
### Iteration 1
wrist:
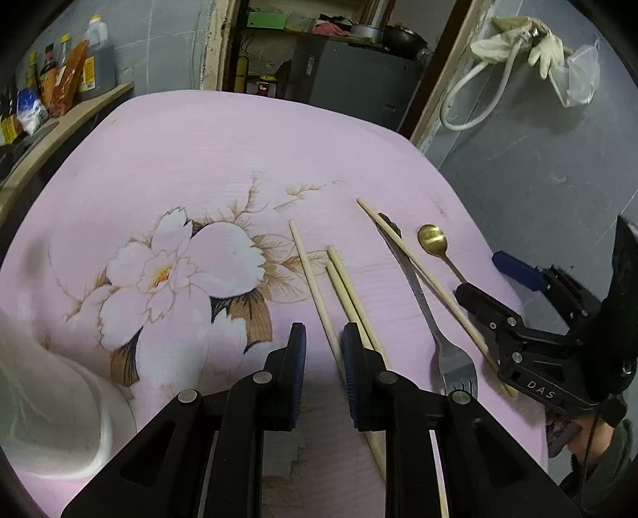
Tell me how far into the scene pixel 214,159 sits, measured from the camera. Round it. 18 cm

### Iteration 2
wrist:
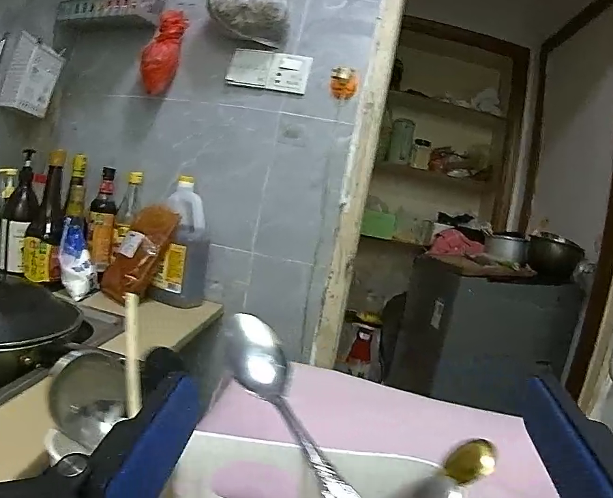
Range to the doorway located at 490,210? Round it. 207 cm
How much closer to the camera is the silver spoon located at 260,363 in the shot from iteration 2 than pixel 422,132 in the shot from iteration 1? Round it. 50 cm
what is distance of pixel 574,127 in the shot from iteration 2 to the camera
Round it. 143 cm
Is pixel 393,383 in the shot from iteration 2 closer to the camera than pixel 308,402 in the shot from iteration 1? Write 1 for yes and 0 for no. 0
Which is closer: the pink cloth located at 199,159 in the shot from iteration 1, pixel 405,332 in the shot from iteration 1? Pixel 405,332 in the shot from iteration 1
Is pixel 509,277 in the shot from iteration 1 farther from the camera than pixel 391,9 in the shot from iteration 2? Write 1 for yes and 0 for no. 0
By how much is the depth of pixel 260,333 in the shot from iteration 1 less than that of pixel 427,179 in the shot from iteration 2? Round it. 202 cm
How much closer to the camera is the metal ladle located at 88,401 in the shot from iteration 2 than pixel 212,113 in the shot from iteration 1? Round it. 6 cm
